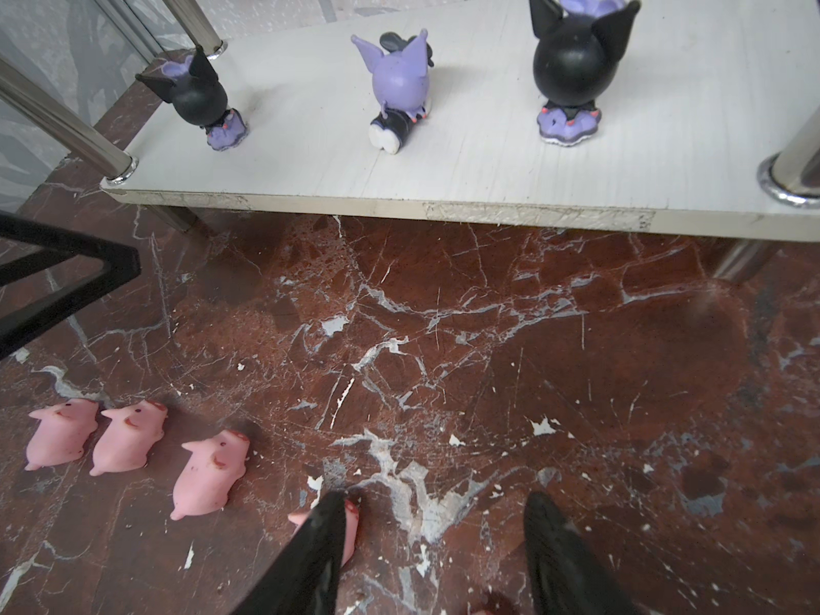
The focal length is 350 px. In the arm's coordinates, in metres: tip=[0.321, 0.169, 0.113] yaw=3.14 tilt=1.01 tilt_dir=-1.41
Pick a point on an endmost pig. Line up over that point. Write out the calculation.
Endmost pig: pixel (68, 421)
Where the gripper would land: (482, 516)
Error right in the image ~ -0.296 m
Error up in the image ~ 0.056 m
Image right, in the arm's axes = (cos(yaw), sin(yaw)) = (cos(3.14), sin(3.14)) = (-1.000, 0.002)
Image up, in the arm's axes = (-sin(yaw), cos(yaw)) = (-0.002, -1.000)
Move = error right * image right + error up * image up = -0.296 * (-1.000, 0.002) + 0.056 * (-0.002, -1.000) = (0.296, -0.057) m
New position = tip + move = (0.321, 0.169) + (0.296, -0.057) = (0.617, 0.112) m
Length of the move = sqrt(0.296**2 + (-0.057)**2) = 0.301 m
Lined up to begin with (within 0.02 m)? 0.301 >= 0.02, so no
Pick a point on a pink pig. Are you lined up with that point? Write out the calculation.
Pink pig: pixel (215, 466)
Where the gripper would land: (482, 516)
Error right in the image ~ -0.151 m
Error up in the image ~ 0.023 m
Image right, in the arm's axes = (cos(yaw), sin(yaw)) = (cos(3.14), sin(3.14)) = (-1.000, 0.002)
Image up, in the arm's axes = (-sin(yaw), cos(yaw)) = (-0.002, -1.000)
Move = error right * image right + error up * image up = -0.151 * (-1.000, 0.002) + 0.023 * (-0.002, -1.000) = (0.151, -0.023) m
New position = tip + move = (0.321, 0.169) + (0.151, -0.023) = (0.472, 0.146) m
Length of the move = sqrt(0.151**2 + (-0.023)**2) = 0.153 m
Lined up (within 0.02 m)? 0.153 >= 0.02, so no
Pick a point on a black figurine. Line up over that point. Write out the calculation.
Black figurine: pixel (191, 88)
Where the gripper would land: (482, 516)
Error right in the image ~ -0.167 m
Error up in the image ~ 0.238 m
Image right, in the arm's axes = (cos(yaw), sin(yaw)) = (cos(3.14), sin(3.14)) = (-1.000, 0.002)
Image up, in the arm's axes = (-sin(yaw), cos(yaw)) = (-0.002, -1.000)
Move = error right * image right + error up * image up = -0.167 * (-1.000, 0.002) + 0.238 * (-0.002, -1.000) = (0.167, -0.238) m
New position = tip + move = (0.321, 0.169) + (0.167, -0.238) = (0.488, -0.069) m
Length of the move = sqrt(0.167**2 + (-0.238)**2) = 0.291 m
Lined up to begin with (within 0.02 m)? 0.291 >= 0.02, so no
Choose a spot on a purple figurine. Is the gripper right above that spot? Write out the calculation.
Purple figurine: pixel (400, 71)
Where the gripper would land: (482, 516)
Error right in the image ~ -0.019 m
Error up in the image ~ 0.207 m
Image right, in the arm's axes = (cos(yaw), sin(yaw)) = (cos(3.14), sin(3.14)) = (-1.000, 0.002)
Image up, in the arm's axes = (-sin(yaw), cos(yaw)) = (-0.002, -1.000)
Move = error right * image right + error up * image up = -0.019 * (-1.000, 0.002) + 0.207 * (-0.002, -1.000) = (0.019, -0.207) m
New position = tip + move = (0.321, 0.169) + (0.019, -0.207) = (0.340, -0.038) m
Length of the move = sqrt(0.019**2 + (-0.207)**2) = 0.208 m
Lined up (within 0.02 m)? 0.208 >= 0.02, so no
